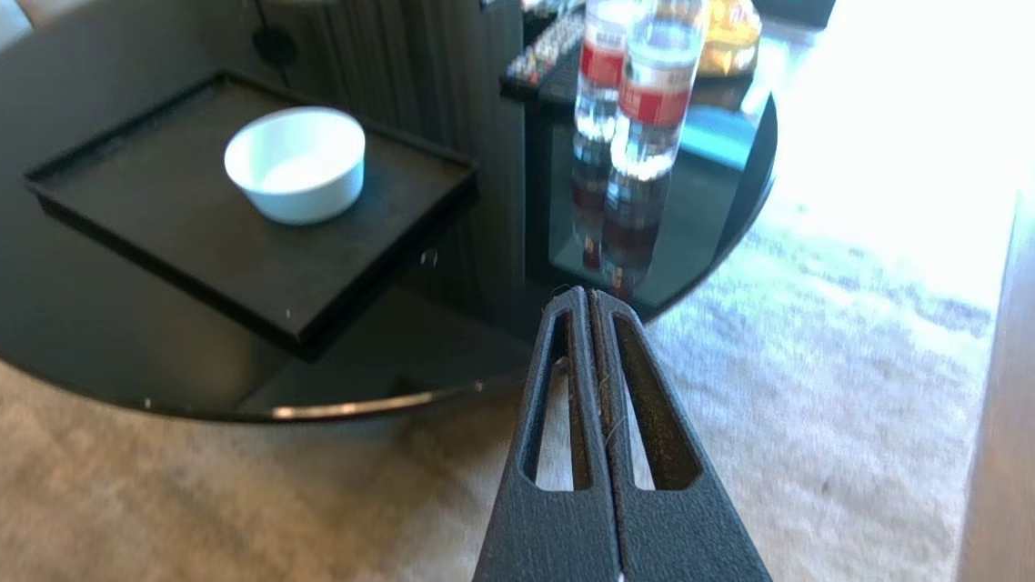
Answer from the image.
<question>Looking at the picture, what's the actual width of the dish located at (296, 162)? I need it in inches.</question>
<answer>Around 4.8 in, I'd say.</answer>
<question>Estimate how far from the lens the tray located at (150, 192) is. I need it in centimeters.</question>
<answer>Close to 54.2 cm.</answer>
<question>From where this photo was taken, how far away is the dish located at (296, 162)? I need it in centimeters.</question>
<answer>Looks like 56.5 cm.</answer>
